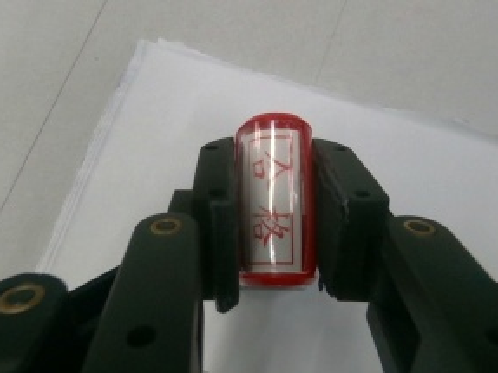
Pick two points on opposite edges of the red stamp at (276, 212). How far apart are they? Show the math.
Physical size ≈ 4.8 cm
Edge pixels: (272, 113), (279, 286)
Size in pixels = √((279 - 272)² + (286 - 113)²) = 173 px
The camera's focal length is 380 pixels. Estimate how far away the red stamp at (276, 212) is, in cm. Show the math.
Distance = focal length · physical size / size in pixels = 380 · 4.8 / 173 = 10.5 cm
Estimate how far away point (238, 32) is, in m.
0.149
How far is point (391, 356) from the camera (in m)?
0.075
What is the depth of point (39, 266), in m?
0.131
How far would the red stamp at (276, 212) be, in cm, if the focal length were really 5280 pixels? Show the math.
Distance = focal length · physical size / size in pixels = 5280 · 4.8 / 173 = 146.5 cm
